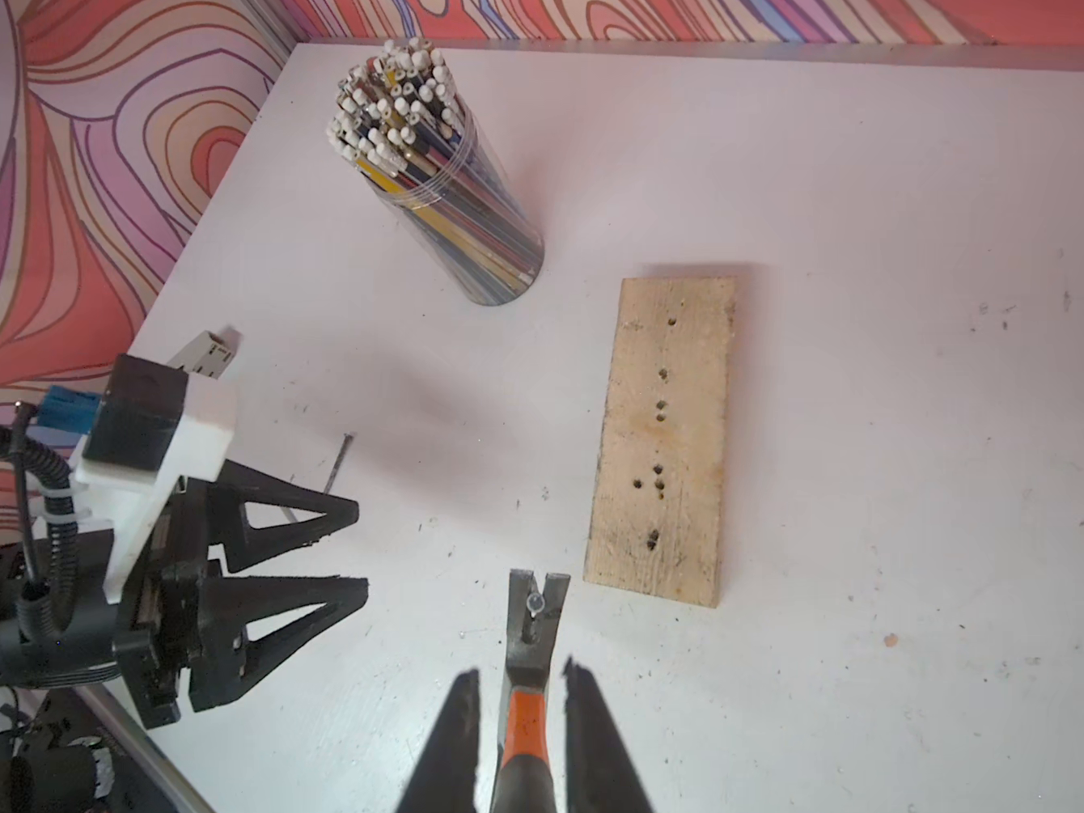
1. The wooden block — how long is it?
20.0 cm
